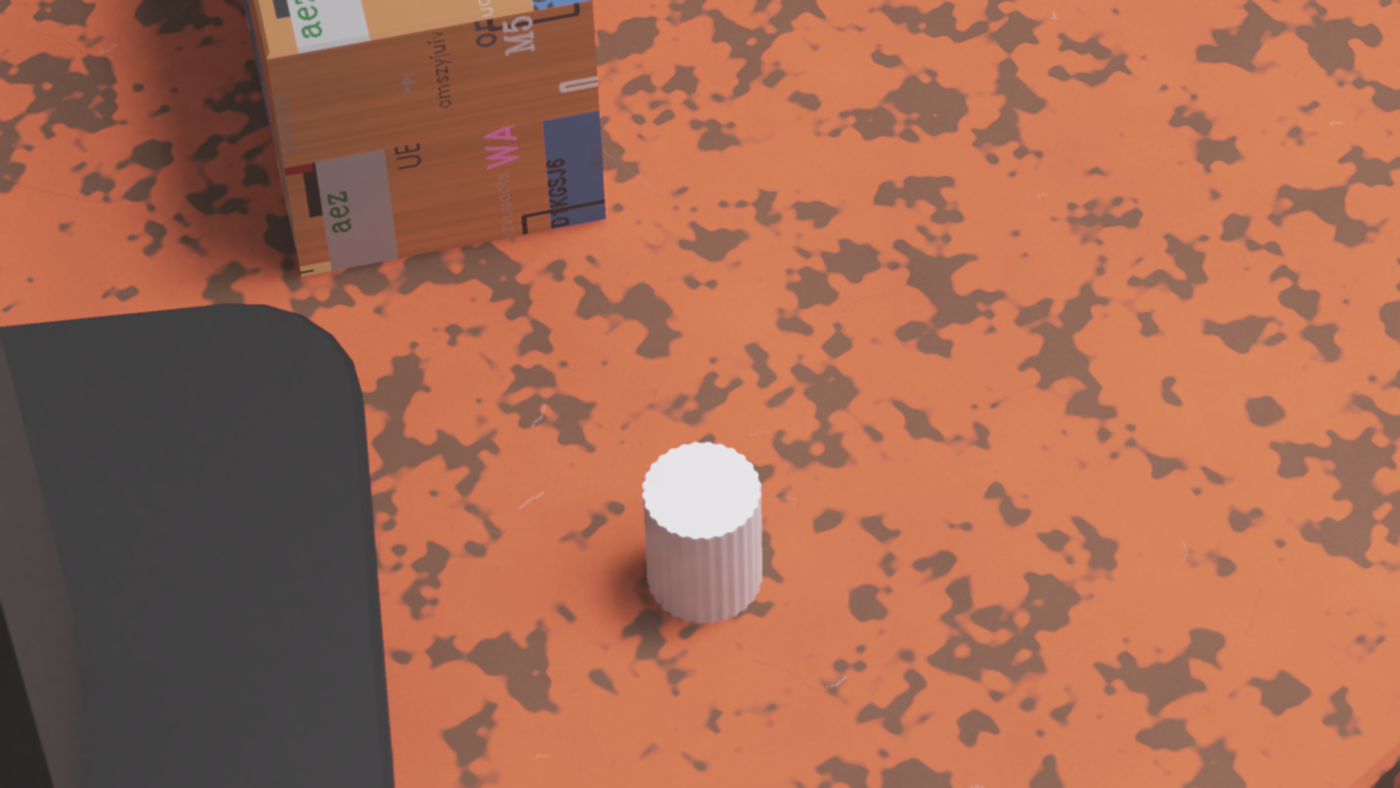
Question: Determine whether the cap is narrower than 4 cm. Format: JSON
Answer: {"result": true}

Question: What would a ruler say the cap is, lengthwise (cm)? Format: JSON
Answer: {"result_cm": 3.4}

